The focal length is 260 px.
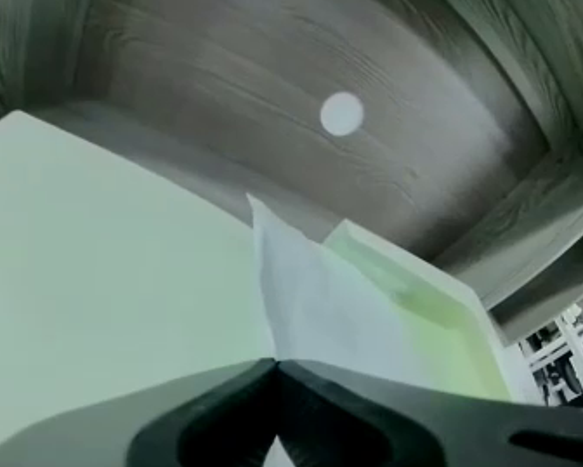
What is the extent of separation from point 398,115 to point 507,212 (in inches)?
9.82

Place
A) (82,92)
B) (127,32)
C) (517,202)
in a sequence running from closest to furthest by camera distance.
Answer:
(127,32), (82,92), (517,202)

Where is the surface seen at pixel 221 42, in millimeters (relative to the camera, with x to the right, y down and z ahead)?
(-71, -199, 231)

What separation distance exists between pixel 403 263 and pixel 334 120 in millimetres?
180

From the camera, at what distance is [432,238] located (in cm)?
42.6

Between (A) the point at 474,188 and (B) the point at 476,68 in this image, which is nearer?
(B) the point at 476,68

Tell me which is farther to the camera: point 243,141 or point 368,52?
point 243,141

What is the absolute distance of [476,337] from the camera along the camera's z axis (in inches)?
10.07

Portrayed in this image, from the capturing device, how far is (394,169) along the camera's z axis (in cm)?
34.0

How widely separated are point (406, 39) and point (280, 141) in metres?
0.184

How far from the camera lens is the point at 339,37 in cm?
23.2

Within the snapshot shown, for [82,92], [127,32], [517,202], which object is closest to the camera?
[127,32]

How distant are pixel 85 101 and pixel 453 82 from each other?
1.444 ft

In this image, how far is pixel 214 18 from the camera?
0.699 feet

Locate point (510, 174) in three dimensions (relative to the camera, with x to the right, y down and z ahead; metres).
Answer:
(0.342, -0.092, 0.339)

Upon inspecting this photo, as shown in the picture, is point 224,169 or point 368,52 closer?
point 368,52

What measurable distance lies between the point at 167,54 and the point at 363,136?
24.5 centimetres

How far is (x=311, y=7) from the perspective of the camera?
0.211 m

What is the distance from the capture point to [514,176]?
0.341 metres

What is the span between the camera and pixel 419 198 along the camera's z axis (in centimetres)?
37.3

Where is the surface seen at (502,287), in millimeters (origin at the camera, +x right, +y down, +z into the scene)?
(307, 77, 322)

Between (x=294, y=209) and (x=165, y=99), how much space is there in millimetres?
209

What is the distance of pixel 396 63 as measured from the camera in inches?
9.78
